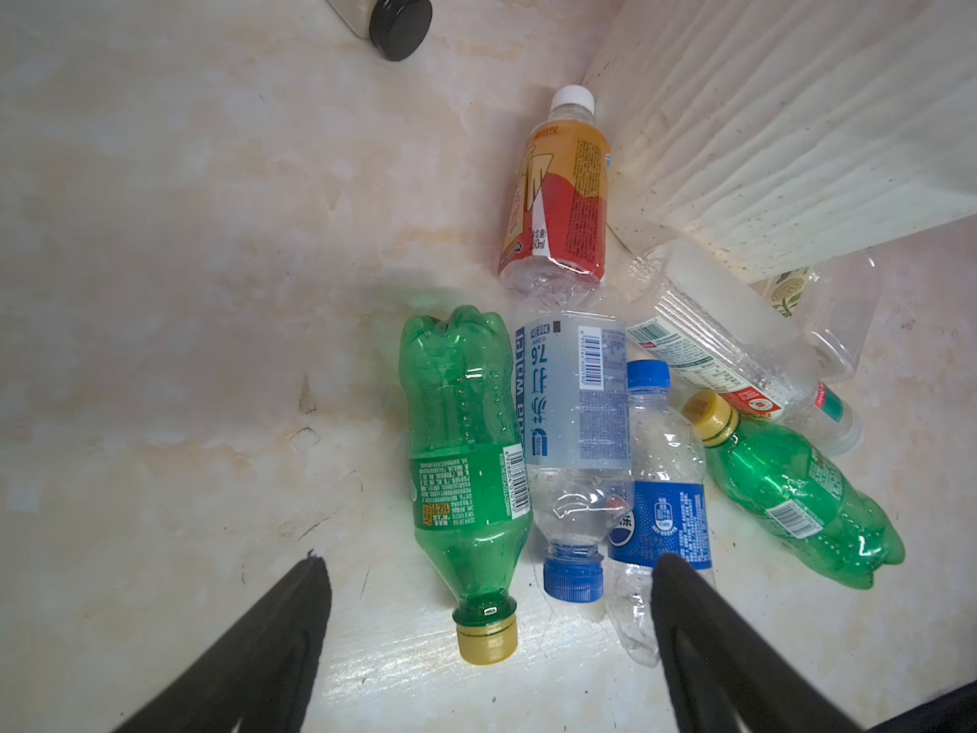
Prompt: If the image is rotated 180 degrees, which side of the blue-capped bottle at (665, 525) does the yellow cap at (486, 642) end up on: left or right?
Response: right

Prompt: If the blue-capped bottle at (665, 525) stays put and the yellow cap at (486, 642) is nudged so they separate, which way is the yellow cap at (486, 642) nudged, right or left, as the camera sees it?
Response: left

